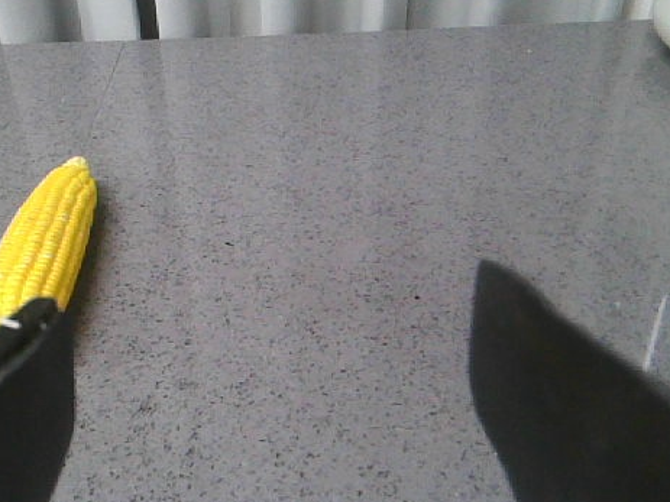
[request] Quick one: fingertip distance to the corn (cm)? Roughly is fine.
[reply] 30 cm
